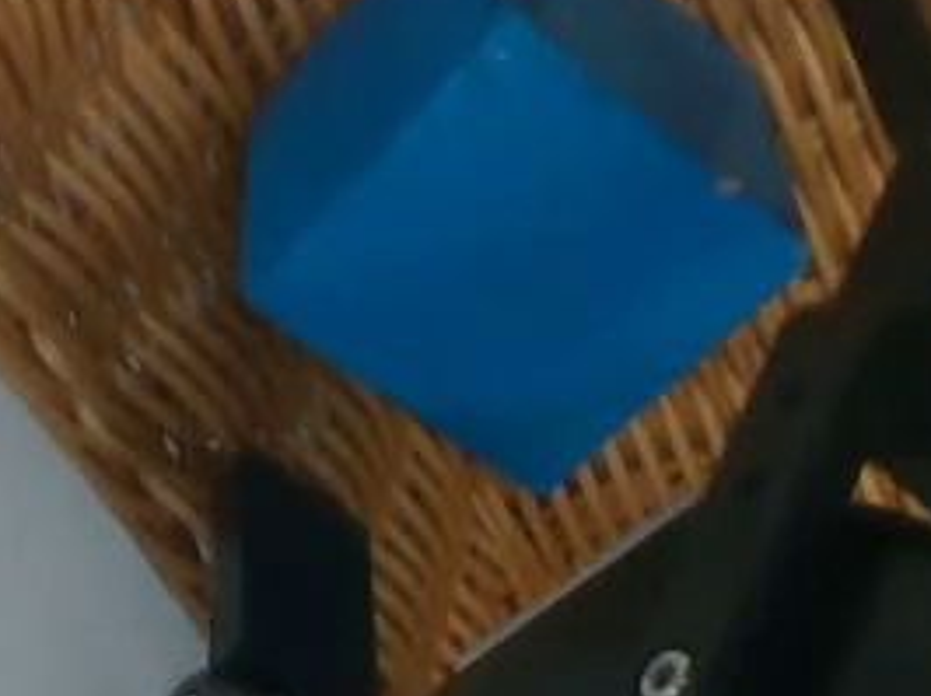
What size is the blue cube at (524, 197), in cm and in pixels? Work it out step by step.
Real size ≈ 6.6 cm
Opposite edges: (364, 389), (681, 11)
Size in pixels = sqrt((681 - 364)^2 + (389 - 11)^2) = 493 px
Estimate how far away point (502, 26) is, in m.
0.231
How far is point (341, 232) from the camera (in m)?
0.251
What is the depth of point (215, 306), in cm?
29.4
